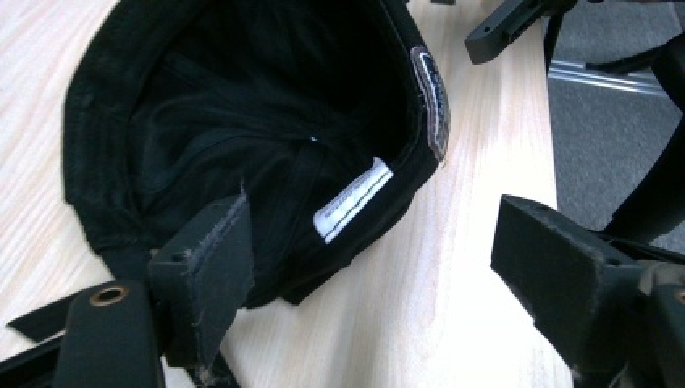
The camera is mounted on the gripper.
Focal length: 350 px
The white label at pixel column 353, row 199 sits 0.15 m from the camera.
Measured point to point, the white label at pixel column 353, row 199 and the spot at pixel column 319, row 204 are 0.06 m apart.
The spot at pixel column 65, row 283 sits 0.19 m from the camera.
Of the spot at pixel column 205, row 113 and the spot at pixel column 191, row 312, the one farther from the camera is the spot at pixel column 205, row 113.
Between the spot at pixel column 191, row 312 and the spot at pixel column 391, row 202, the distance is 0.09 m.
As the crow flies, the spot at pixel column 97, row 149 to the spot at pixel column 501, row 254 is 0.21 m.
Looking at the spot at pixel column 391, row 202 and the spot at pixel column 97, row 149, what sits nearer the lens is the spot at pixel column 391, row 202.
